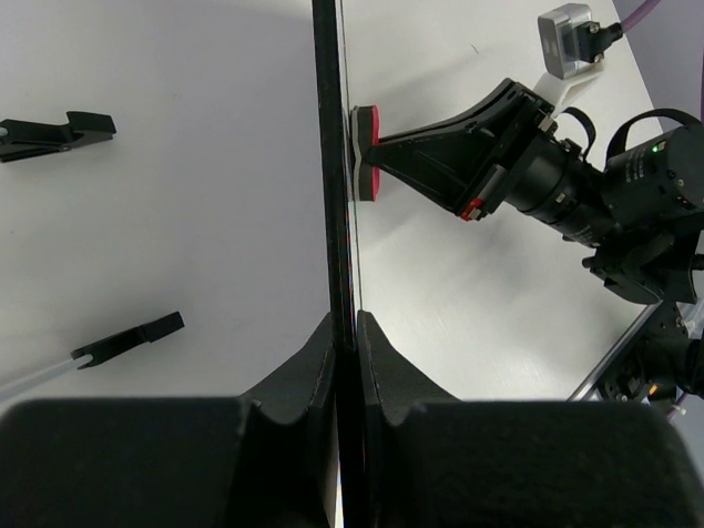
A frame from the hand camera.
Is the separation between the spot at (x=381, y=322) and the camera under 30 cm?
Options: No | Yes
No
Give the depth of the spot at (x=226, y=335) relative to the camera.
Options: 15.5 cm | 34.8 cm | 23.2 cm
34.8 cm
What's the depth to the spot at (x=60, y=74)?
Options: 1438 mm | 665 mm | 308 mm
308 mm
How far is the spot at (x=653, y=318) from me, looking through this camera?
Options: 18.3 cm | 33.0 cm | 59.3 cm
59.3 cm
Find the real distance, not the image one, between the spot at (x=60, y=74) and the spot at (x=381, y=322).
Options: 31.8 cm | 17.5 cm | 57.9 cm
31.8 cm
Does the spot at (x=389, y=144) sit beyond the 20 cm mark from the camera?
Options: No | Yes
Yes
